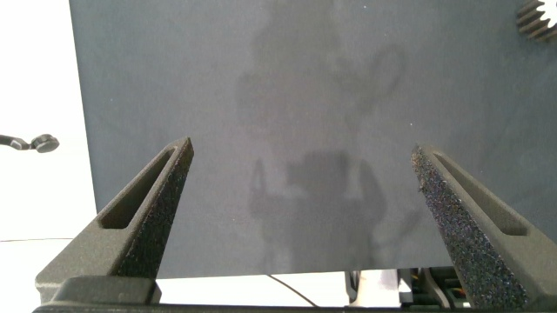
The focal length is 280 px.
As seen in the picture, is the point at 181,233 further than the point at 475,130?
Yes

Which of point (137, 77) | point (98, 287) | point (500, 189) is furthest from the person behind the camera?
point (137, 77)

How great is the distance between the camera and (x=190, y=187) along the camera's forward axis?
0.998ft

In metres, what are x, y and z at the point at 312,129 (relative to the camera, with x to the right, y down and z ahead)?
(0.034, -0.027, 0.285)

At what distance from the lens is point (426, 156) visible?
11.4cm

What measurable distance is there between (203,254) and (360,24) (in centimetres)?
28.7

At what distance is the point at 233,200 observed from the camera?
29.9cm

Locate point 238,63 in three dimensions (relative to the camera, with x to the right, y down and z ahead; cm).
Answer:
(-4.1, -9.7, 29.1)

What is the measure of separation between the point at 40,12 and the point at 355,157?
1.269 feet

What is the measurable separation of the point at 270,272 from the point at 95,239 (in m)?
0.249

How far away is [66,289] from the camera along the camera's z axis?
0.200 ft

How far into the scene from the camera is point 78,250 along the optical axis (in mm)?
70

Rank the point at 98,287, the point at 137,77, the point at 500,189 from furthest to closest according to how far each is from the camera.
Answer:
the point at 137,77 → the point at 500,189 → the point at 98,287

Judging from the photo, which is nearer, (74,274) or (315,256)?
(74,274)

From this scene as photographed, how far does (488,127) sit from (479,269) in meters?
0.238

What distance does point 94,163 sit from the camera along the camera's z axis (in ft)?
1.035

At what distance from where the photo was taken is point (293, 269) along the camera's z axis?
294mm

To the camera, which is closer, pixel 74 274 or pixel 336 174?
pixel 74 274

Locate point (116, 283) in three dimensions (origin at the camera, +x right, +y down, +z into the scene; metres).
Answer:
(-0.037, 0.029, 0.063)

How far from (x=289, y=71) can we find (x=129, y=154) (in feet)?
0.643

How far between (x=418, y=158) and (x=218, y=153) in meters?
0.216

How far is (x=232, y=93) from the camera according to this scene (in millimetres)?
294

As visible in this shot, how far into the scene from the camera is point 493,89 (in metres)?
0.262
